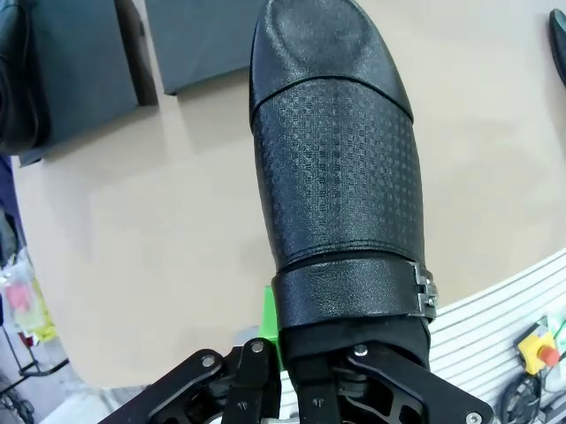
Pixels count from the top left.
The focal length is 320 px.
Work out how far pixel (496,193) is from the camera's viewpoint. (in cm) 37.9
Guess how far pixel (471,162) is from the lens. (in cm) 37.8
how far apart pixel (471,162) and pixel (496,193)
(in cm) 5.9
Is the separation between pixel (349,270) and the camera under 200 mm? yes
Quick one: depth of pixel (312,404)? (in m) 0.079
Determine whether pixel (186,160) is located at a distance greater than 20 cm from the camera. yes
